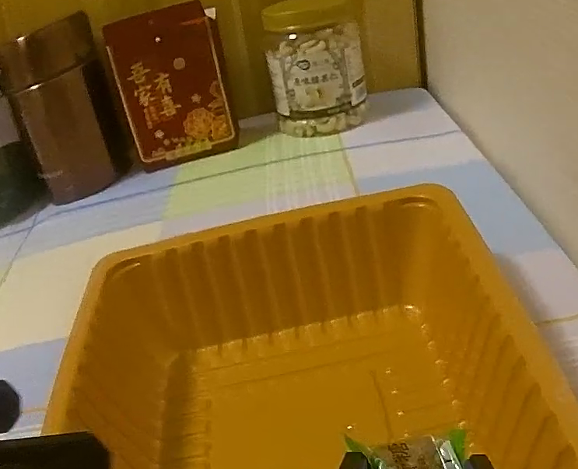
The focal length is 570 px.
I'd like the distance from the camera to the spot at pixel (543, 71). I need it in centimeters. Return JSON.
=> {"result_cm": 35.0}
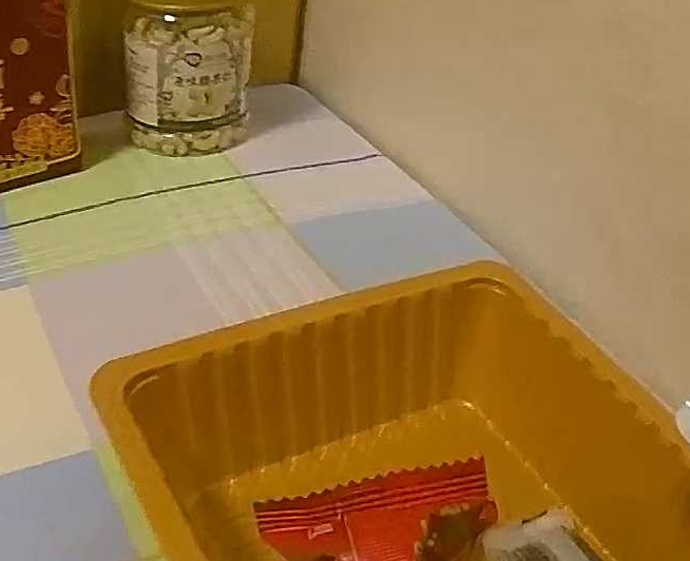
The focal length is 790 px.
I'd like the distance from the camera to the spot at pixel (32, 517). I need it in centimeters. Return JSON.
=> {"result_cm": 32.2}
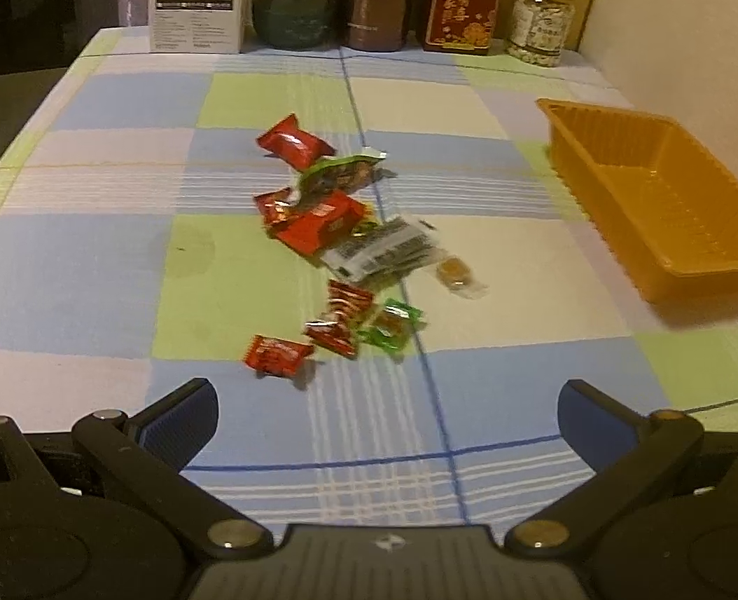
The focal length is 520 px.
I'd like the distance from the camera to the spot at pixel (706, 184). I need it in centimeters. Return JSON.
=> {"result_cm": 49.1}
